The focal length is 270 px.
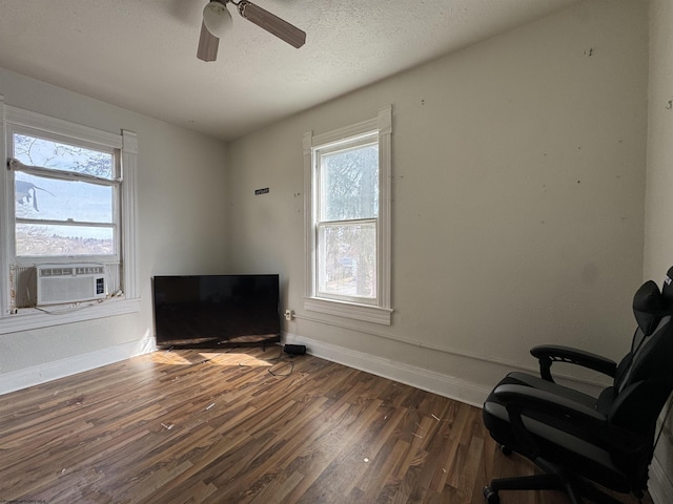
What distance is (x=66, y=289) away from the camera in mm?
2523

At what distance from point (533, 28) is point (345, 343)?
289 cm

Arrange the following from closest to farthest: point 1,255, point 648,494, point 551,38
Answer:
1. point 648,494
2. point 551,38
3. point 1,255

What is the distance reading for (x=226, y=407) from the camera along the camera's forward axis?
204cm

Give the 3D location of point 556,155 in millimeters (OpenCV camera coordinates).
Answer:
(1416, -618, 1743)

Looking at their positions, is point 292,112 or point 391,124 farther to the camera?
point 292,112

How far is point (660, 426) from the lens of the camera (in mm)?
1277

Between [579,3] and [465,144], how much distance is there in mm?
957

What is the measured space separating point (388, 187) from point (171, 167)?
2683 millimetres

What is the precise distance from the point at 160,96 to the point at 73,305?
2196 millimetres

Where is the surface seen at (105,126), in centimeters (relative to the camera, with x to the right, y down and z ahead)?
(-239, -130, 281)

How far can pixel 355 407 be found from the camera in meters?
2.04

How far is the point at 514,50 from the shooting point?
1.87m

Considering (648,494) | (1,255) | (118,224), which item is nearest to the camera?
(648,494)

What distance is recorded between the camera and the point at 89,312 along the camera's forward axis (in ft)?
8.90

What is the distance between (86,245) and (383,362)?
3.13 meters

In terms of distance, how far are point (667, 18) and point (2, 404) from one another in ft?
15.8

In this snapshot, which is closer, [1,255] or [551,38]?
[551,38]

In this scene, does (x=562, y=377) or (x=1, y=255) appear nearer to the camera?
(x=562, y=377)

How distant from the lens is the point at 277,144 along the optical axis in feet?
10.8

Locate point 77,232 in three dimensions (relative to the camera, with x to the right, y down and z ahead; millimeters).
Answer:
(-2534, -190, 2652)

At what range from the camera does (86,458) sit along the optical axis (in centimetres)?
156

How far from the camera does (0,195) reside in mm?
2246
